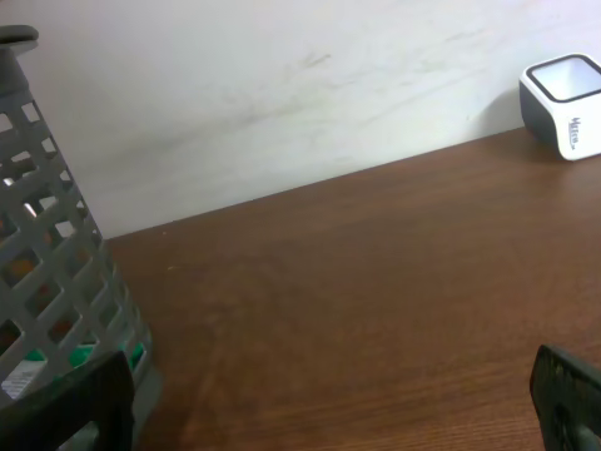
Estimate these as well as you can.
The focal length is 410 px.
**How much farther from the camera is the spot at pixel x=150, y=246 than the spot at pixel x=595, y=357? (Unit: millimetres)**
399 millimetres

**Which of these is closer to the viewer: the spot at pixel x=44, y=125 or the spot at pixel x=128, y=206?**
The spot at pixel x=44, y=125

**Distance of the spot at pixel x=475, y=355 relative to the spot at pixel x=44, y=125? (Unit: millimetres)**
335 millimetres

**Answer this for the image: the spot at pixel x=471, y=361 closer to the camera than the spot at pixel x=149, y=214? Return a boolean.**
True

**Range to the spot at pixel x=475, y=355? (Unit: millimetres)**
279 millimetres

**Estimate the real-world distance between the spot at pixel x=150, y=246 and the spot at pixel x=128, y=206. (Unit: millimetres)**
105 millimetres

